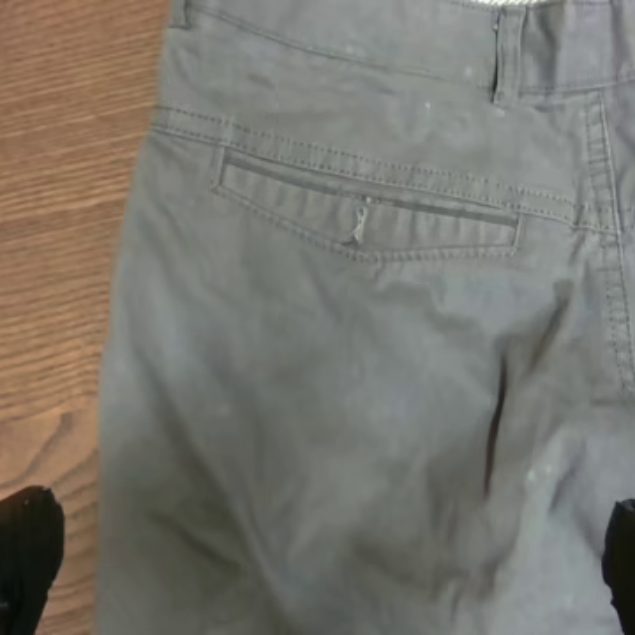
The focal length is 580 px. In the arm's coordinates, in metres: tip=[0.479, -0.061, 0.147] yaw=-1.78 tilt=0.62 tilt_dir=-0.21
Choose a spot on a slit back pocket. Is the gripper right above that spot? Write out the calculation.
Slit back pocket: pixel (376, 221)
Where the gripper would land: (332, 456)
Gap right in the image ≈ 0.018 m
Gap up in the image ≈ 0.104 m
Image right, in the arm's axes = (cos(yaw), sin(yaw)) = (cos(-1.78), sin(-1.78)) = (-0.208, -0.978)
Image up, in the arm's axes = (-sin(yaw), cos(yaw)) = (0.978, -0.208)
Move = gap right × image right + gap up × image up = 0.018 × (-0.208, -0.978) + 0.104 × (0.978, -0.208) = (0.098, -0.039) m
Target = tip + move = (0.479, -0.061) + (0.098, -0.039) = (0.577, -0.100) m
Distance to move = √(0.098² + (-0.039)²) = 0.105 m
Lined up (within 0.02 m)? 0.105 ≥ 0.02, so no
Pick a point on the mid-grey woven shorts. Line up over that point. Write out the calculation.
Mid-grey woven shorts: pixel (505, 288)
Where the gripper would land: (332, 456)
Gap right in the image ≈ 0.075 m
Gap up in the image ≈ 0.074 m
Image right, in the arm's axes = (cos(yaw), sin(yaw)) = (cos(-1.78), sin(-1.78)) = (-0.208, -0.978)
Image up, in the arm's axes = (-sin(yaw), cos(yaw)) = (0.978, -0.208)
Move = gap right × image right + gap up × image up = 0.075 × (-0.208, -0.978) + 0.074 × (0.978, -0.208) = (0.057, -0.089) m
Target = tip + move = (0.479, -0.061) + (0.057, -0.089) = (0.536, -0.150) m
Distance to move = √(0.057² + (-0.089)²) = 0.106 m
Lined up before the move (within 0.02 m)? 0.106 ≥ 0.02, so no
